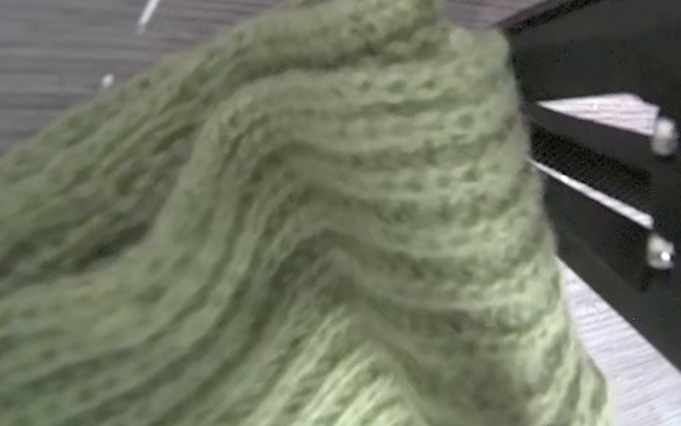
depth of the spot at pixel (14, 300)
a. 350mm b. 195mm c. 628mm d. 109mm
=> d
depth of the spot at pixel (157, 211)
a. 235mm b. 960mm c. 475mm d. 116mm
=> d
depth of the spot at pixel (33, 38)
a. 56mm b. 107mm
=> b
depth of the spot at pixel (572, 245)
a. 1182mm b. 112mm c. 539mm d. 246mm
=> b
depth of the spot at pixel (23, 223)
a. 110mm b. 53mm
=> a
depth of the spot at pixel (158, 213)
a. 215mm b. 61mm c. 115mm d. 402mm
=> c
